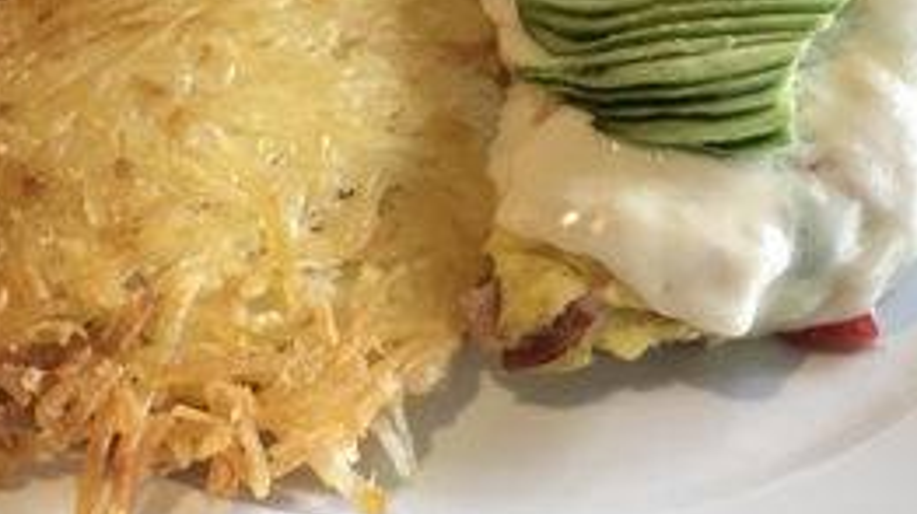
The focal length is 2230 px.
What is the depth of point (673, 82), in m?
0.385
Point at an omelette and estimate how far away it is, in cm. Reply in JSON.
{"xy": [736, 75], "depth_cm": 38.3}
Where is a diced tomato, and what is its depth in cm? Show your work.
Position in the image: (838, 333)
Endpoints: (789, 340), (880, 330)
Apparent size = √((880 − 789)² + (340 − 330)²) = 92 px
Physical size ≈ 1.6 cm
Distance = focal length × physical size ÷ apparent size = 2230 × 1.6 ÷ 92 = 38.8 cm
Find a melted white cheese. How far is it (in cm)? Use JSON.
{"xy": [855, 96], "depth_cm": 39.3}
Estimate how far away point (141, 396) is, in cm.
37.3
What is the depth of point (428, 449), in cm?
38.8
